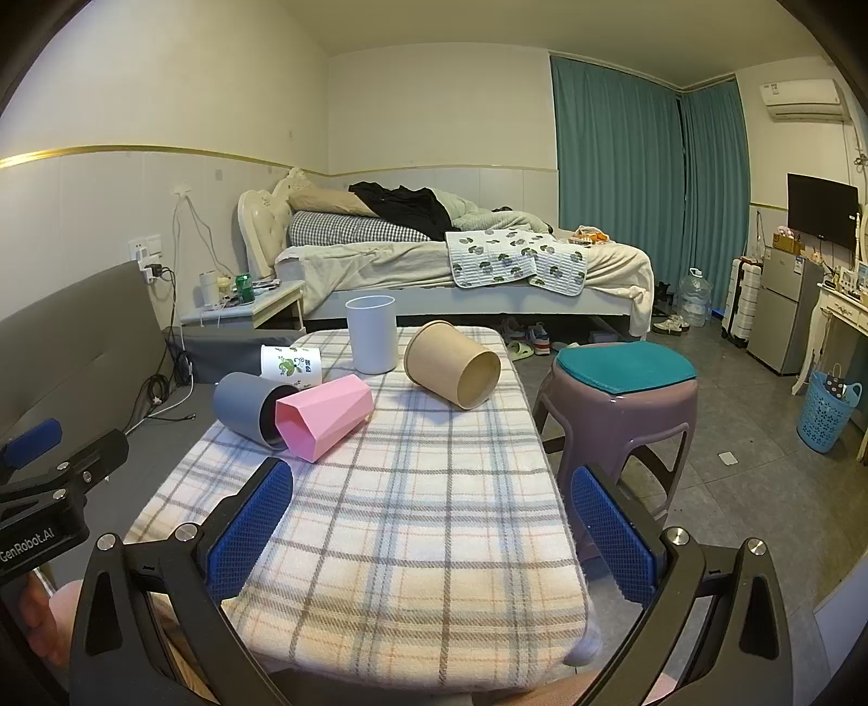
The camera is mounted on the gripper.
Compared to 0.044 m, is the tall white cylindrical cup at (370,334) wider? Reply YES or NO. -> YES.
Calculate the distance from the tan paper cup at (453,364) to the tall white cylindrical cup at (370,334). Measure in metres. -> About 0.146 m, straight-line.
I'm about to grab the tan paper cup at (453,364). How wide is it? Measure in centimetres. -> Probably around 7.7 cm.
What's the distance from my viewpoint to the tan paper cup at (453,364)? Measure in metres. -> 0.362 m, roughly.
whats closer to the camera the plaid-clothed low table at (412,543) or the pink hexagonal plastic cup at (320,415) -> The plaid-clothed low table is closest.
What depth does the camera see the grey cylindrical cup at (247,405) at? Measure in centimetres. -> Close to 29.8 cm.
